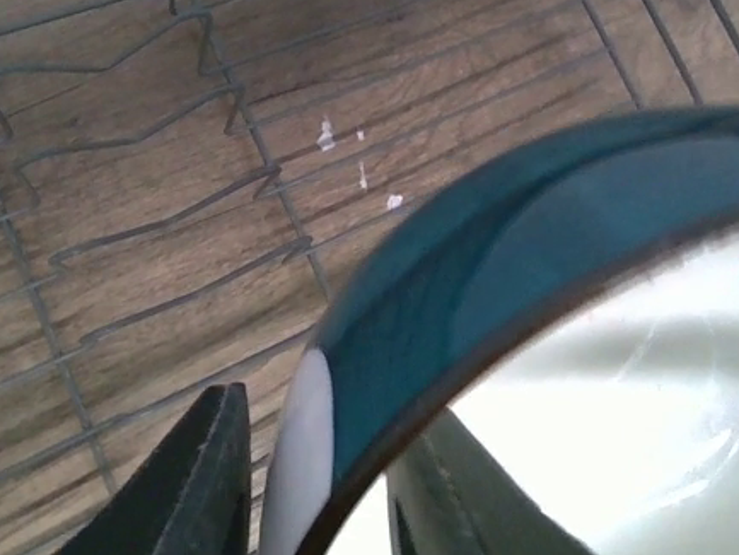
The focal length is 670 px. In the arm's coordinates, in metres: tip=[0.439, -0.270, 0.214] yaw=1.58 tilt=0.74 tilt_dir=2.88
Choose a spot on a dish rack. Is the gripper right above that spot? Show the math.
Dish rack: at (89, 207)
Where the gripper would land: (318, 422)
Offset right in the picture ~ -0.052 m
Offset up in the picture ~ 0.074 m
Picture right, in the arm's axes = (cos(yaw), sin(yaw)) = (cos(1.58), sin(1.58)) = (-0.009, 1.000)
Picture up, in the arm's axes = (-sin(yaw), cos(yaw)) = (-1.000, -0.009)
Move = offset right * picture right + offset up * picture up = -0.052 * (-0.009, 1.000) + 0.074 * (-1.000, -0.009) = (-0.074, -0.053) m
Target = tip + move = (0.439, -0.270) + (-0.074, -0.053) = (0.365, -0.323) m
Length of the move = sqrt((-0.074)**2 + (-0.053)**2) = 0.091 m
Lined up (within 0.02 m)? 0.091 >= 0.02, so no
